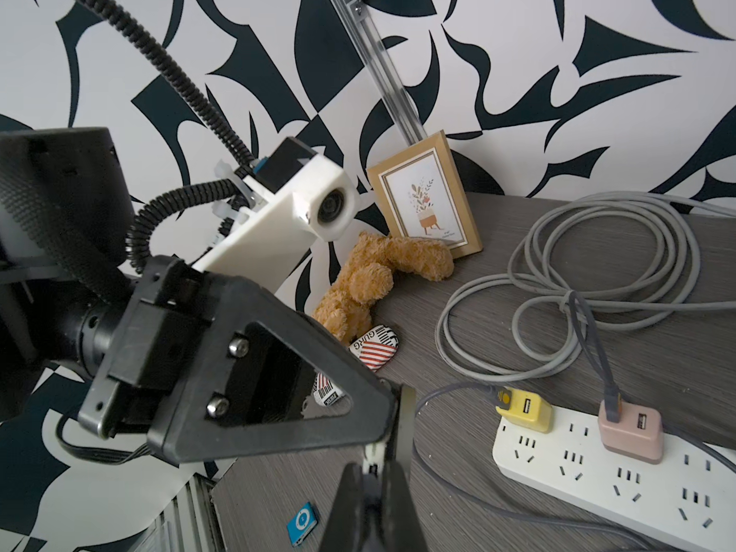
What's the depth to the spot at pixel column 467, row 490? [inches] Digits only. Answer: 15.0
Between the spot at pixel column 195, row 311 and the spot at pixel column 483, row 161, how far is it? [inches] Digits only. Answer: 24.7
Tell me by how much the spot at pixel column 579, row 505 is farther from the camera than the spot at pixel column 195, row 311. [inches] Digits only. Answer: 6.6
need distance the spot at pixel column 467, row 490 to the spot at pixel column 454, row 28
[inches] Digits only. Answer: 22.2
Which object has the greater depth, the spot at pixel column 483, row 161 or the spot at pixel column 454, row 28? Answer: spot at pixel column 483, row 161
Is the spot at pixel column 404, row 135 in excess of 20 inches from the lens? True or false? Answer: true
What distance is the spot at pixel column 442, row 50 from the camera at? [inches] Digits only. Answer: 21.6
